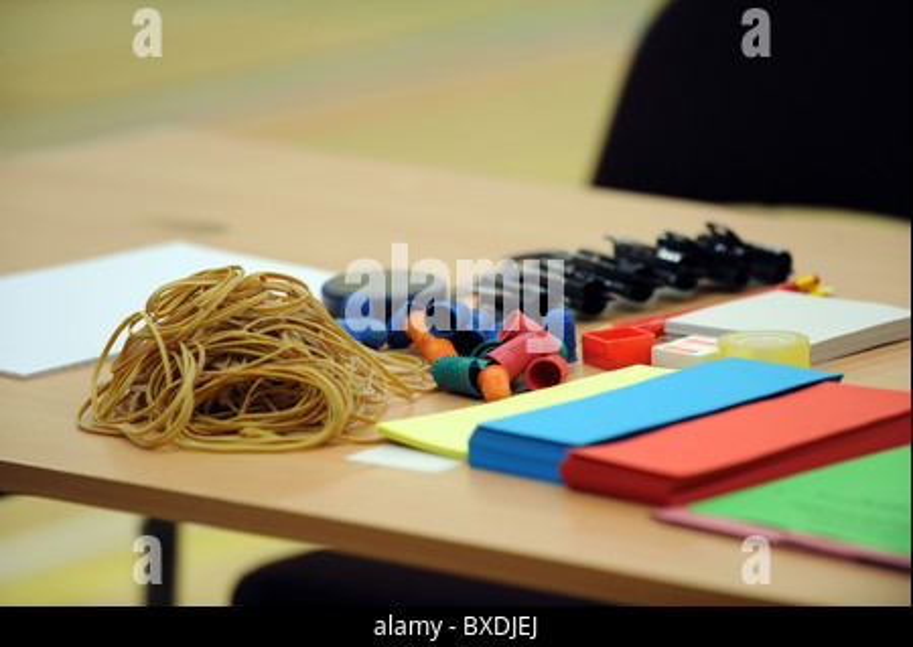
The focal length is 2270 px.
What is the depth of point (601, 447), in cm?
110.4
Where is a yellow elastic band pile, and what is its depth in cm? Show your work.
Pixel: (242, 372)
Edges: (96, 368), (429, 376)
Size in the image = sqrt((429 - 96)**2 + (376 - 368)**2) = 333 px
True size ~ 17.8 cm
Distance from the camera = focal length * true size / size in the image = 2270 * 17.8 / 333 = 121.3 cm
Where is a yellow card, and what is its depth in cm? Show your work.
Pixel: (471, 416)
Edges: (390, 439), (670, 370)
Size in the image = sqrt((670 - 390)**2 + (439 - 370)**2) = 288 px
True size ~ 15.0 cm
Distance from the camera = focal length * true size / size in the image = 2270 * 15.0 / 288 = 118.2 cm
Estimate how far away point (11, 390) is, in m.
1.285
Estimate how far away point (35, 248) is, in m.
1.639
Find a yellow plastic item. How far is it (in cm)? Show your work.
Pixel: (767, 347)
Edges: (717, 341), (810, 351)
Size in the image = sqrt((810 - 717)**2 + (351 - 341)**2) = 94 px
True size ~ 5.3 cm
Distance from the camera = focal length * true size / size in the image = 2270 * 5.3 / 94 = 128.0 cm
